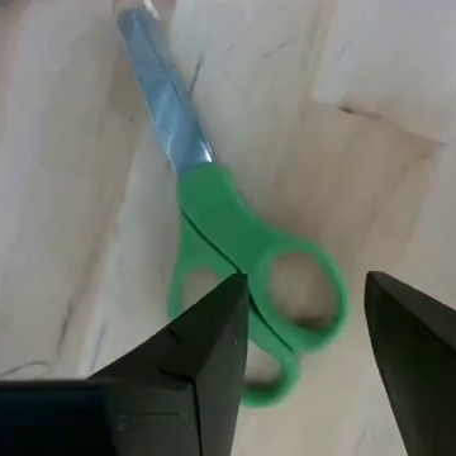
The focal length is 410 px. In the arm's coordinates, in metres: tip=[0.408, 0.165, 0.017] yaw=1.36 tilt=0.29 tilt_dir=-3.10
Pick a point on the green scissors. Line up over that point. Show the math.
Green scissors: pixel (231, 242)
Spot straight below the gripper: (313, 277)
Error right in the picture ≈ -0.026 m
Error up in the picture ≈ 0.012 m
Picture right, in the arm's axes = (cos(yaw), sin(yaw)) = (cos(1.36), sin(1.36)) = (0.209, 0.978)
Picture up, in the arm's axes = (-sin(yaw), cos(yaw)) = (-0.978, 0.209)
Move = error right * picture right + error up * picture up = -0.026 * (0.209, 0.978) + 0.012 * (-0.978, 0.209) = (-0.017, -0.023) m
Goal = tip + move = (0.408, 0.165) + (-0.017, -0.023) = (0.391, 0.142) m
Distance to move = sqrt((-0.017)^2 + (-0.023)^2) = 0.029 m
Already lined up (within 0.02 m)? 0.029 >= 0.02, so no
